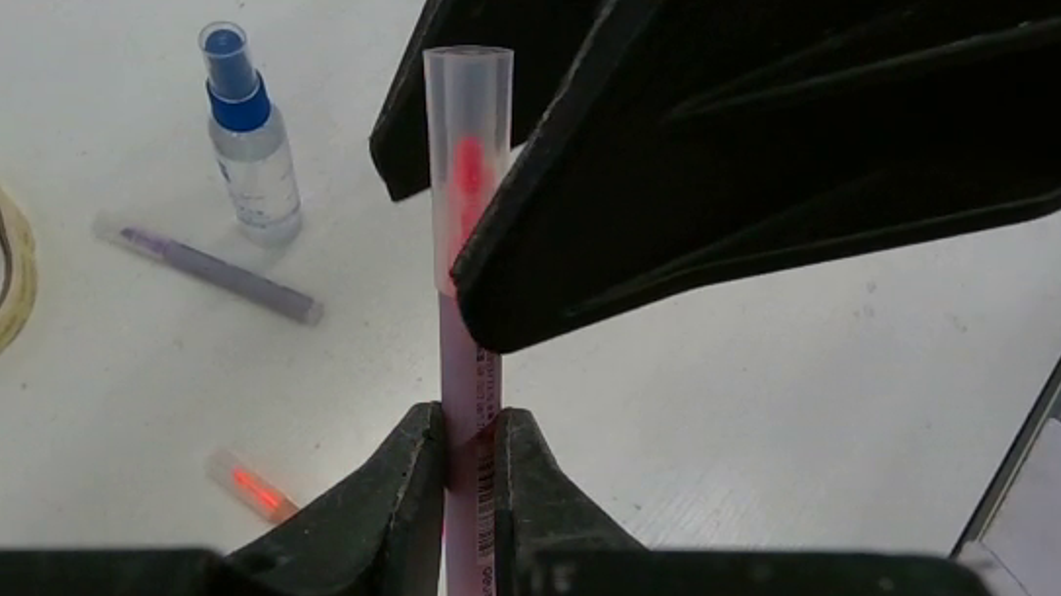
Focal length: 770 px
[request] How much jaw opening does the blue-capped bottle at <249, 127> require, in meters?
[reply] ~0.029m
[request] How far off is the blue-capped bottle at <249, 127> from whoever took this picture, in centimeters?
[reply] ~30.8cm
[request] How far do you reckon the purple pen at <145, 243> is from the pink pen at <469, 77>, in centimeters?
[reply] ~31.4cm
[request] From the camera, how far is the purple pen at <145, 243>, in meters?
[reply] ~0.374m
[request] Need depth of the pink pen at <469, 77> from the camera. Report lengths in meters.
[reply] ~0.110m
